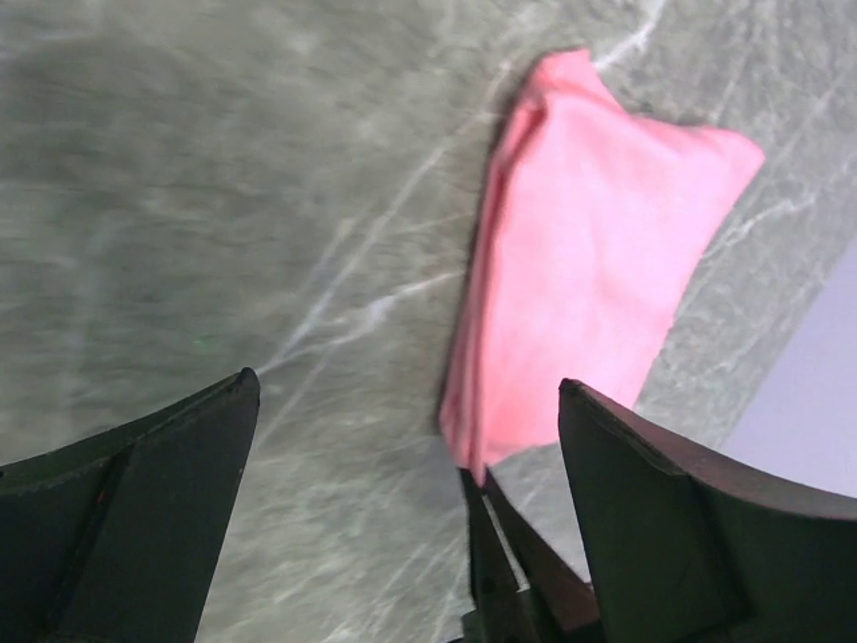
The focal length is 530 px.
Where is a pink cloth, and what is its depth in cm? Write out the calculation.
Pixel: (608, 201)
Endpoints: (461, 465), (647, 118)
Span in the image = √((647 - 461)² + (465 - 118)²) = 394 px
Real span ≈ 19.8 cm
Distance from the camera = focal length × real span / span in the image = 530 × 19.8 / 394 = 26.6 cm
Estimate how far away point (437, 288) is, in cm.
25.1
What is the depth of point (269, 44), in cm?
16.0
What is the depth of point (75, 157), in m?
0.142
